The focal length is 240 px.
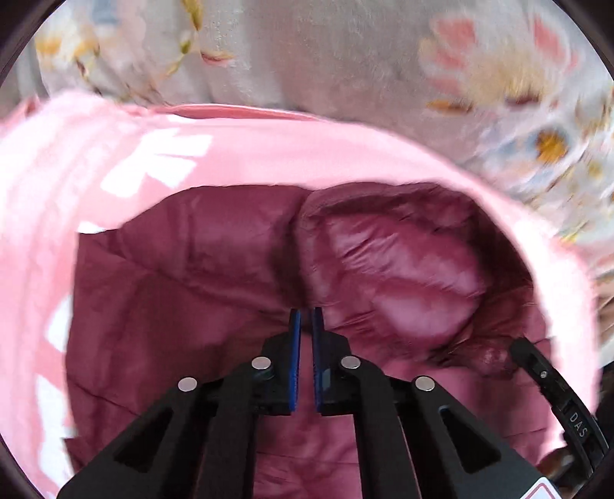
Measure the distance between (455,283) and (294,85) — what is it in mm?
257

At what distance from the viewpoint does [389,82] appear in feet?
0.595

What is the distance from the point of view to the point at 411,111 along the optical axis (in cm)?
21.3

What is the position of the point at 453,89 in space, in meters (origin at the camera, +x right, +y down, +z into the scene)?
(0.150, -0.173, 0.163)

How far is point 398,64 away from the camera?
15.6cm

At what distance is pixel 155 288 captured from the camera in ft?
0.411

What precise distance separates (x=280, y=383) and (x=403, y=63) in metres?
0.259

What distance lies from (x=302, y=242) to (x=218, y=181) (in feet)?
0.351

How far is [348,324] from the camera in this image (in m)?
0.142

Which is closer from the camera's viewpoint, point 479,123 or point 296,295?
point 296,295

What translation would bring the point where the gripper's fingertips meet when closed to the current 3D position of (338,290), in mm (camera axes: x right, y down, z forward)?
(20, -14, 17)

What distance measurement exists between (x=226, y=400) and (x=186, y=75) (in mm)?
311

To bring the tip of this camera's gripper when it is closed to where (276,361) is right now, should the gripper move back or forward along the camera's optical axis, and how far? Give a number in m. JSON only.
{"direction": "back", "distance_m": 0.050}

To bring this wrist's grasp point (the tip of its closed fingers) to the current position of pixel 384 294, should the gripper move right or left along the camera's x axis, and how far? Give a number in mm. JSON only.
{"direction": "right", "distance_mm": 56}

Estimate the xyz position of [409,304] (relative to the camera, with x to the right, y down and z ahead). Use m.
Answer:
(0.077, 0.036, 0.168)

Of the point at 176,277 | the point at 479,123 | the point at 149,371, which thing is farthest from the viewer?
the point at 479,123

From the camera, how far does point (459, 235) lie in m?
0.190

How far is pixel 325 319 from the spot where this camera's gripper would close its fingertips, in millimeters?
12

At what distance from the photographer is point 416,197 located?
0.538ft

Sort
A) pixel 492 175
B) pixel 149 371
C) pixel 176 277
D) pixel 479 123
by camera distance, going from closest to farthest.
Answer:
pixel 149 371, pixel 176 277, pixel 479 123, pixel 492 175

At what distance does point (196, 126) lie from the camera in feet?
0.714

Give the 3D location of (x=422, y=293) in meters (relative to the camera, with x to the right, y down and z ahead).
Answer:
(0.093, 0.029, 0.175)

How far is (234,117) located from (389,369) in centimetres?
29.5

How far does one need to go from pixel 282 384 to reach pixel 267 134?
0.235 m

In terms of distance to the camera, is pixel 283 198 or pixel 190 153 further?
pixel 190 153

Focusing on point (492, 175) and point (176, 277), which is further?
point (492, 175)

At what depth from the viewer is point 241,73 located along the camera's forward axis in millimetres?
194
